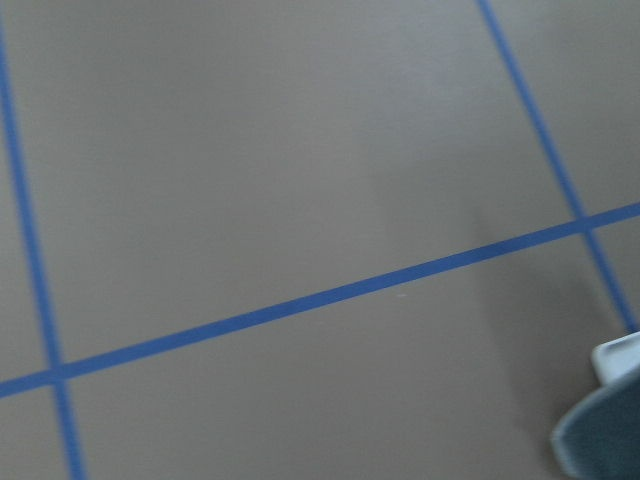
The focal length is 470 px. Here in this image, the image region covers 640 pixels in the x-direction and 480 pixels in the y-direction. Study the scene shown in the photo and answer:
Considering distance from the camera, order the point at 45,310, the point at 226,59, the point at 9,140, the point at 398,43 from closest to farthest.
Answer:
the point at 45,310 → the point at 9,140 → the point at 226,59 → the point at 398,43

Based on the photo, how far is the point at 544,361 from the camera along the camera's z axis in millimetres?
349

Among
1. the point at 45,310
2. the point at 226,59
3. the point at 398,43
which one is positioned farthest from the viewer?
the point at 398,43

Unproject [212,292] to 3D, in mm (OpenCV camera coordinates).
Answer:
(-76, 35, 326)

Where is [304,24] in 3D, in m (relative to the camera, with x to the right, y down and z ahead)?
(-0.013, -0.184, 0.391)

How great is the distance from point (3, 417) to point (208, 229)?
6.84 inches

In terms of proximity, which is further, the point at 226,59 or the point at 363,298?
the point at 226,59

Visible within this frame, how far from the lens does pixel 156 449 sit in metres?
0.298

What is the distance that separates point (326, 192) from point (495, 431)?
0.213m

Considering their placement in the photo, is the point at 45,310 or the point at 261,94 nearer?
the point at 45,310

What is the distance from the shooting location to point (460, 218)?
0.369 metres

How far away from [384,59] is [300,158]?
11.9 centimetres

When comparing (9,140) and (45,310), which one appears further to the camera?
(9,140)

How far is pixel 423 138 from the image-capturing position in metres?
0.381

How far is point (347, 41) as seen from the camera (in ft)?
1.290

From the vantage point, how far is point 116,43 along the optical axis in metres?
0.361

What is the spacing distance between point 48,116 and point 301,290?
224 mm

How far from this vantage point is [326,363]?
12.84 inches

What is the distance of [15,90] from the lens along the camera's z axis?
34.0cm

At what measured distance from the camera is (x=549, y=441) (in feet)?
1.097

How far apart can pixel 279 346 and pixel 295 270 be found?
0.055m

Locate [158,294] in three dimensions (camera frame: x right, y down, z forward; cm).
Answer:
(-11.2, 3.6, 32.1)

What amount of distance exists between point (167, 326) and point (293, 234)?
0.109 m
